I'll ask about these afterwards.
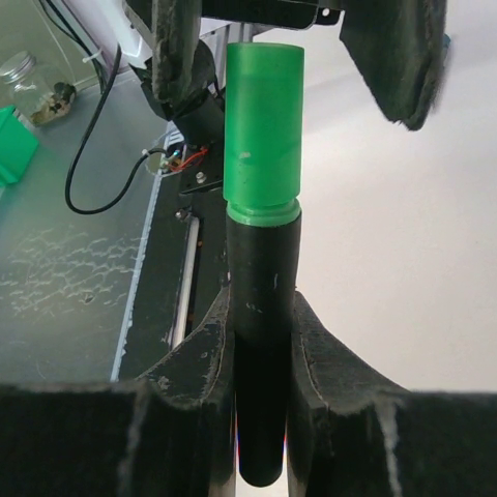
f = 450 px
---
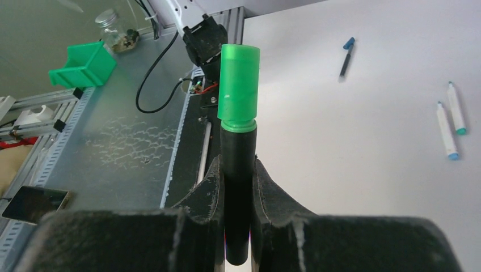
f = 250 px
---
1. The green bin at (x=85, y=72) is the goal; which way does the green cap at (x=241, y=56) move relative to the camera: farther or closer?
farther
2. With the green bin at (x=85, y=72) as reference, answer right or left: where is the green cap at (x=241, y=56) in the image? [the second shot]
right
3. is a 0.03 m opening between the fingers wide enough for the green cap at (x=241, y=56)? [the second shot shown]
yes
